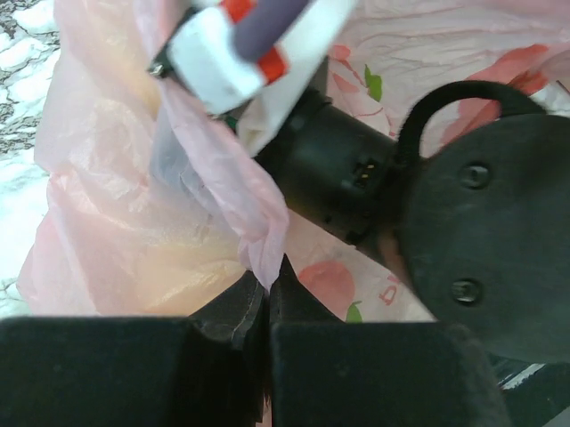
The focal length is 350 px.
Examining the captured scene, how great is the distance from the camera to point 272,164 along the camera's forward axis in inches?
6.02

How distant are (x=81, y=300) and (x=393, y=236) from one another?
244mm

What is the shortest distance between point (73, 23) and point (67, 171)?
0.103m

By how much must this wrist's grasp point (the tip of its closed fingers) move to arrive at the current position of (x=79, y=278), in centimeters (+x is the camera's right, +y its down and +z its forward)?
(-14.6, 2.6, 10.4)

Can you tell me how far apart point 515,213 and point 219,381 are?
0.071 metres

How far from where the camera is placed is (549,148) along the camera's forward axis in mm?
77

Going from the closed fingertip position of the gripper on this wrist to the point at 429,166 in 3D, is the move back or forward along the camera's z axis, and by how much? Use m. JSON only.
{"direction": "back", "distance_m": 0.068}

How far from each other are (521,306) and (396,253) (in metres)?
0.031

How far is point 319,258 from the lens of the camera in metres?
0.294

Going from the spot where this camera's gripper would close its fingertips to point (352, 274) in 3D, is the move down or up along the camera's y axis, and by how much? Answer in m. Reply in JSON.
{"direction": "down", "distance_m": 0.030}

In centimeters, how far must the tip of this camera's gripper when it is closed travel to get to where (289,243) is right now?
13.8

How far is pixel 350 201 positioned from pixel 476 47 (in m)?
0.252

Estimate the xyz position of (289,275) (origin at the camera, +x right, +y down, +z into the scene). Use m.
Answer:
(0.001, 0.019, 0.115)

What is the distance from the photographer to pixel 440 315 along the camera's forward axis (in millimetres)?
81

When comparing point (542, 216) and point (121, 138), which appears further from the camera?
point (121, 138)

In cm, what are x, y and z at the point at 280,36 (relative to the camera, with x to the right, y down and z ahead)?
(-0.1, -4.1, 7.9)

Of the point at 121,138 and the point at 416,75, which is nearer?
the point at 121,138

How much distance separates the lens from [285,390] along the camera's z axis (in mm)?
29

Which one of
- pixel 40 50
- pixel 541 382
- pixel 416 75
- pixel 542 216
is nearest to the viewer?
pixel 542 216

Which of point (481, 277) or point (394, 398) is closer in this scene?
point (394, 398)

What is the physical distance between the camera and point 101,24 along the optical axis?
0.244 m

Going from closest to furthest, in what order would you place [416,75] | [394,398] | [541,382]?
[394,398] < [416,75] < [541,382]

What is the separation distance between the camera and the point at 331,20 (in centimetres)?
9.4

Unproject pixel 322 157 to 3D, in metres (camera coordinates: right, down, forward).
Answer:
(0.015, -0.025, 0.146)

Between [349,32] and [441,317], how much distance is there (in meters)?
0.262

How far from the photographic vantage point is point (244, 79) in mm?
84

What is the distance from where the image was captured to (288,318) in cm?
8.0
